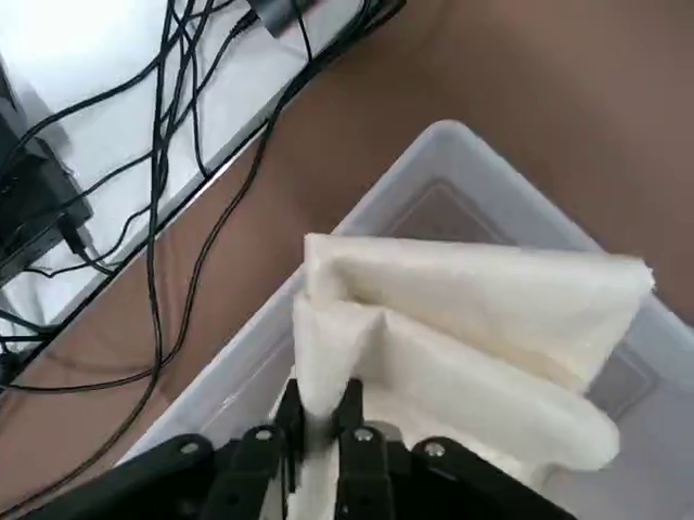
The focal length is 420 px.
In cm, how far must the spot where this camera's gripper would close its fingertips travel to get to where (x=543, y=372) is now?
8.4

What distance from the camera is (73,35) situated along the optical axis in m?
0.359

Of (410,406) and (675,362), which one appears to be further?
(675,362)

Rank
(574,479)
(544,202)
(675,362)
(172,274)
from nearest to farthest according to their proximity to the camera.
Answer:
(544,202), (675,362), (574,479), (172,274)

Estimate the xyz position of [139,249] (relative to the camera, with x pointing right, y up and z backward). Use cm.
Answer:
(-18.0, 1.4, -36.0)

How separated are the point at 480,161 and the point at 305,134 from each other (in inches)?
6.28

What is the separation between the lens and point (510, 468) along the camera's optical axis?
0.158 meters

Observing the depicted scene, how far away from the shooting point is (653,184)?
0.291 meters

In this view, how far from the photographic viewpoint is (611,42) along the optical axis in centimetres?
29.2

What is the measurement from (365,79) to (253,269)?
0.567 feet

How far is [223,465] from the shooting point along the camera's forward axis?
3.98 inches

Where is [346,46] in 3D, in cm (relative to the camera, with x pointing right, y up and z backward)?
(-0.2, 16.9, -32.1)

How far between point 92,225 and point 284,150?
0.183 meters

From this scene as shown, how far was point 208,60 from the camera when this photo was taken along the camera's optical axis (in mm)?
341

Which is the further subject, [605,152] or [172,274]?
[172,274]

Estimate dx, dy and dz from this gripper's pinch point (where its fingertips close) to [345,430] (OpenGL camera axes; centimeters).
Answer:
(0.7, 0.5, 4.0)

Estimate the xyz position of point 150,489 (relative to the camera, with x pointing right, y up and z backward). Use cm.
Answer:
(-4.4, -4.9, -9.2)

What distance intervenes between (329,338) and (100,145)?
32.8cm

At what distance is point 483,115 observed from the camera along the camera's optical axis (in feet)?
1.009

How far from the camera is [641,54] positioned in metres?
0.289

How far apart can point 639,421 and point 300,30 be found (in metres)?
0.377

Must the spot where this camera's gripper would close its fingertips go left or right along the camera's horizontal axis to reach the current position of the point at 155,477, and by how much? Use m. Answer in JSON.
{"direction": "left", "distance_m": 0.035}

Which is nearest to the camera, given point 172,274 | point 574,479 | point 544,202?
point 544,202

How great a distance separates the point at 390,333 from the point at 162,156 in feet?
0.940

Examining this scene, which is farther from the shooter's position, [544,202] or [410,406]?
[544,202]

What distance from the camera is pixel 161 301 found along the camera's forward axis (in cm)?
35.7

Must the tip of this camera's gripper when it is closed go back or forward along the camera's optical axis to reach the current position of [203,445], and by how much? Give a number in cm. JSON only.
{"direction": "back", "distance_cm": 4.6}
